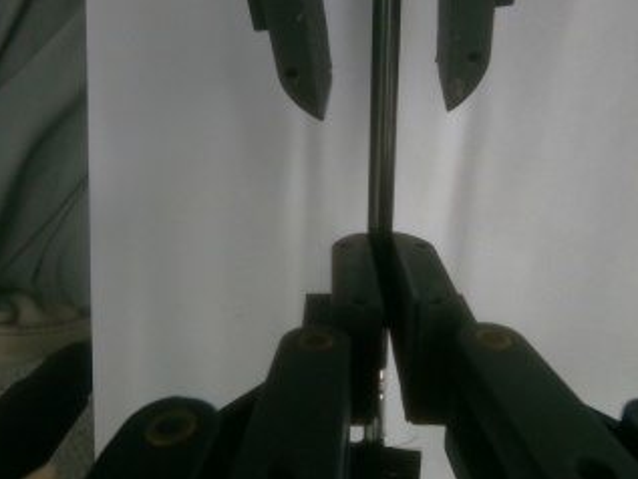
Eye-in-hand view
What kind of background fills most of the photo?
Most of the photo is filled by a plain white, sheet-like surface.
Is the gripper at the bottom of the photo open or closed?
Closed, or nearly so
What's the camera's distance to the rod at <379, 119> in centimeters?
9.4 centimetres
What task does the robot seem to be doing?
It seems to be holding or handling a thin metal rod with its gripper.
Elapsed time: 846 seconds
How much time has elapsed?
The elapsed time is 846 seconds.
